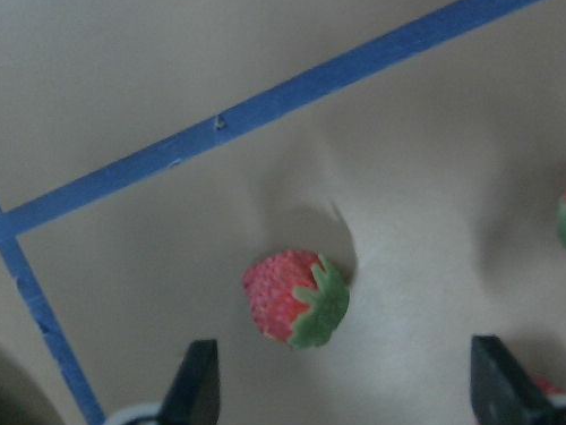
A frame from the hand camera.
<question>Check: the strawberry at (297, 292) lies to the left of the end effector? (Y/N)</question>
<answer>Y</answer>
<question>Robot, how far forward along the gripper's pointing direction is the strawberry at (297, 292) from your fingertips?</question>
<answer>Estimated 0.016 meters.</answer>
